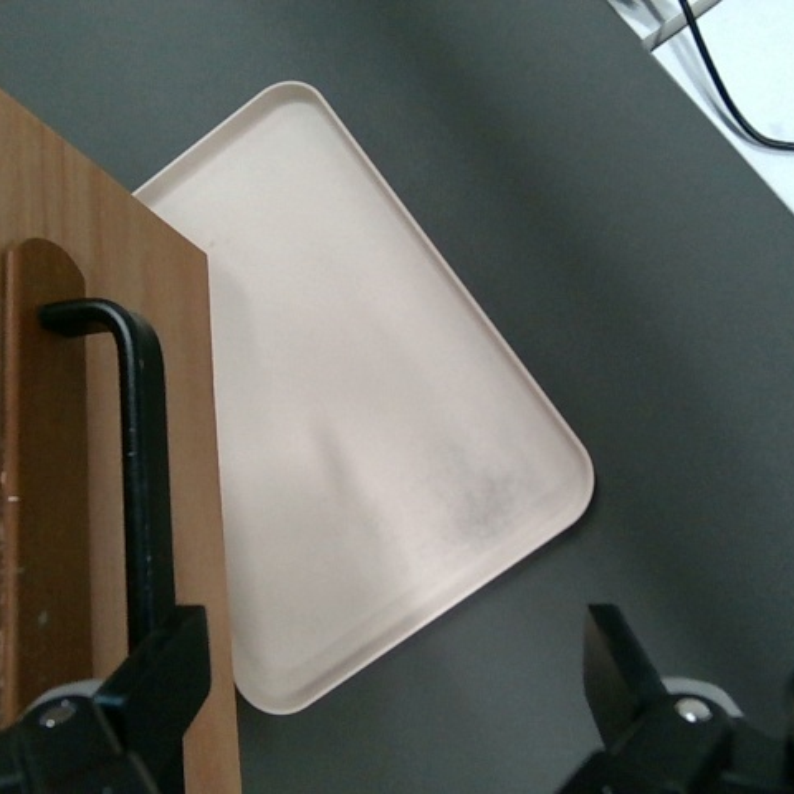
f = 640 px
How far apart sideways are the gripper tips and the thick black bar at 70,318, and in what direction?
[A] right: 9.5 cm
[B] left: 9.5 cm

[B] left: 9.5 cm

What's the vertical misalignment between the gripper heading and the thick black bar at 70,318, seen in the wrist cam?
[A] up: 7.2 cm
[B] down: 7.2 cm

[A] up: 7.2 cm

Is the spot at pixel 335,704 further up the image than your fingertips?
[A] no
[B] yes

[A] no

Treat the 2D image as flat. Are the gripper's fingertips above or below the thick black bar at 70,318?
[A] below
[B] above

[A] below

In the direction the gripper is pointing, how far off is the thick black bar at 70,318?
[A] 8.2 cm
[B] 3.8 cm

[B] 3.8 cm

